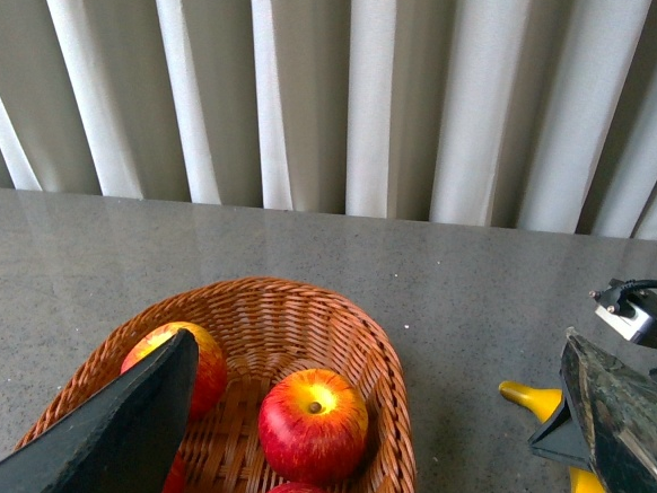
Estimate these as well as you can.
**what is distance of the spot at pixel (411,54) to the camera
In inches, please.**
around 22.5 in

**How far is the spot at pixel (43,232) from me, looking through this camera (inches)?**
around 25.5 in

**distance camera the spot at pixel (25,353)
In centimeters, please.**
around 44.1 cm

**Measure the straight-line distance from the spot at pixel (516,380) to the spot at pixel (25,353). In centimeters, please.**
around 47.3 cm

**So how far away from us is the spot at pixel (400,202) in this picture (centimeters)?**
around 69.5 cm

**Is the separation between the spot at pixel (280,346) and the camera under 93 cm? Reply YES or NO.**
YES

